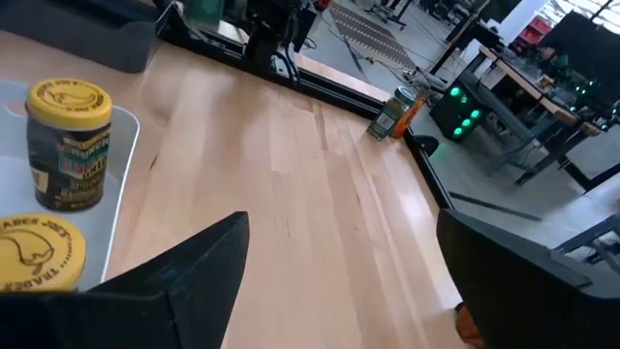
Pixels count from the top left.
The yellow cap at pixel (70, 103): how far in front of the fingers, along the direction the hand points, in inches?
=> 5.0 in.
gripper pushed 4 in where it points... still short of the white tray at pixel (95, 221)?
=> Yes.
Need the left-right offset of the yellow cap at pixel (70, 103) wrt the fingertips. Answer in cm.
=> 17.8 cm left.
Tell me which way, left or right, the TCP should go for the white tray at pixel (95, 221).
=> Left.
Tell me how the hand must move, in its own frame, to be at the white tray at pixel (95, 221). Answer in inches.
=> 7.9 in left, then 3.3 in down, then 5.9 in forward.
